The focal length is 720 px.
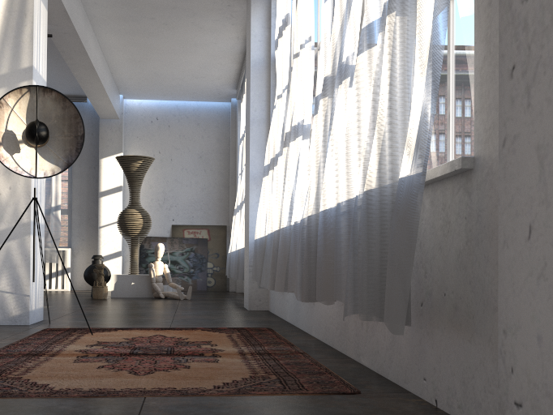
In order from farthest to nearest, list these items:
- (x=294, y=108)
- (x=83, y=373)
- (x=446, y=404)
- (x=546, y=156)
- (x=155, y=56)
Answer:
1. (x=155, y=56)
2. (x=294, y=108)
3. (x=83, y=373)
4. (x=446, y=404)
5. (x=546, y=156)

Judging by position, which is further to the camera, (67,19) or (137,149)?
(137,149)

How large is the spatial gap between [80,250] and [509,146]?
45.4ft

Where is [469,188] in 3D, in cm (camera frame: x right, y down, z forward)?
(63, -6, 234)

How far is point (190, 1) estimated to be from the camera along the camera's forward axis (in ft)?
31.3

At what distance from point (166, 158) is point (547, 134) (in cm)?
1390

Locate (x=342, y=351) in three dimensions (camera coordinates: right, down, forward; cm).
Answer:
(39, 85, 421)

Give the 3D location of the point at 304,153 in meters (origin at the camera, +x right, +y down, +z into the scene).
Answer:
(0.22, -0.43, 5.75)

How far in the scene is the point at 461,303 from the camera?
7.80ft

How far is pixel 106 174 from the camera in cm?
1461

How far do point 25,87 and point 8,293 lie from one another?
1.73 metres

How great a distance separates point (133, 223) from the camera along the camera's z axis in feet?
38.2

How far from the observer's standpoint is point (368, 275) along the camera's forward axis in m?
2.66

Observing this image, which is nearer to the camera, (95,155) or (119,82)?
(119,82)

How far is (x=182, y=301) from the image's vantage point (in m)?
10.4

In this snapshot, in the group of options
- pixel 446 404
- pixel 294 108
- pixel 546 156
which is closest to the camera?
pixel 546 156

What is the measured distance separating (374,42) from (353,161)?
54 centimetres

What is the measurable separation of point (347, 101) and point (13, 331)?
317 centimetres

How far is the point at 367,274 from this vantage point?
2.66 m

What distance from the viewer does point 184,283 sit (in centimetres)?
1466

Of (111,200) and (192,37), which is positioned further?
(111,200)

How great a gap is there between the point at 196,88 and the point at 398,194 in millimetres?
12012

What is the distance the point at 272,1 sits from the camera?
8545 mm
